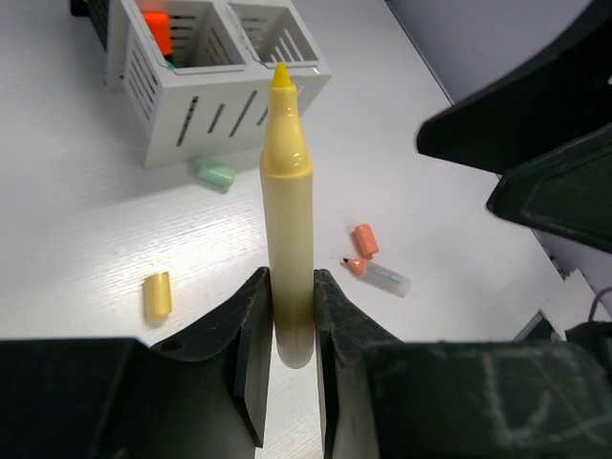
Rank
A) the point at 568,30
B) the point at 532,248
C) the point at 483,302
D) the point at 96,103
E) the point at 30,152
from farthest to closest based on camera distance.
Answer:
the point at 532,248 > the point at 483,302 > the point at 96,103 > the point at 30,152 > the point at 568,30

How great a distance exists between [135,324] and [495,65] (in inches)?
30.73

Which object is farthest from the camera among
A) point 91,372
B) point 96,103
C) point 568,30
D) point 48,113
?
point 96,103

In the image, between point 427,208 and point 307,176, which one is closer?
point 307,176

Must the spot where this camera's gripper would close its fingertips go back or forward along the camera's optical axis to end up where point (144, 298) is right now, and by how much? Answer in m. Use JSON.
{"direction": "forward", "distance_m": 0.197}

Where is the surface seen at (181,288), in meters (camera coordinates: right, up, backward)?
(-0.125, -0.052, -0.366)

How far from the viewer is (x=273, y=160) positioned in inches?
3.84

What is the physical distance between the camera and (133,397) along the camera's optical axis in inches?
1.28

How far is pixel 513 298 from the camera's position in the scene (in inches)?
24.03

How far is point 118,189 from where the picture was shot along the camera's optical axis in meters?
0.373

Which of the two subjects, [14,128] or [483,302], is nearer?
[14,128]

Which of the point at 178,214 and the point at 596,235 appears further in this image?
the point at 178,214

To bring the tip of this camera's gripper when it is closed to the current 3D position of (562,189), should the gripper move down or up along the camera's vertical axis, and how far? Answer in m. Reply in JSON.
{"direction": "up", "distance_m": 0.029}

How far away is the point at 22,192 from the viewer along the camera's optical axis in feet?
1.088

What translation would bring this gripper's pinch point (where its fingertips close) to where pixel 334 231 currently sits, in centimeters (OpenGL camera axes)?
(3.9, 2.0, -33.5)

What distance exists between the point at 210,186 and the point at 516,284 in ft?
1.727

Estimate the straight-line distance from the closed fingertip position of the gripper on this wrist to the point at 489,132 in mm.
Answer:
104

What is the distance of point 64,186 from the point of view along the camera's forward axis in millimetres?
350

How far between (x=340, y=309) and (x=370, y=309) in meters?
0.379

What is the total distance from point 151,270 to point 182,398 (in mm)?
347

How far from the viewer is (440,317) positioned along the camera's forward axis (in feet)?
1.691

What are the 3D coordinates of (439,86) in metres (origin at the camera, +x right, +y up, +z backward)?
(0.269, 0.306, -0.767)

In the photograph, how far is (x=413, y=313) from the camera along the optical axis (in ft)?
1.626

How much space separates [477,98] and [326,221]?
0.337 meters

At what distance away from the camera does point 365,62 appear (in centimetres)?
67.2

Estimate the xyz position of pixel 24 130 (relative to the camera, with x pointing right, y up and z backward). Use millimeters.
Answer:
(-271, 99, -353)

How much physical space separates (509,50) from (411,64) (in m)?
0.181
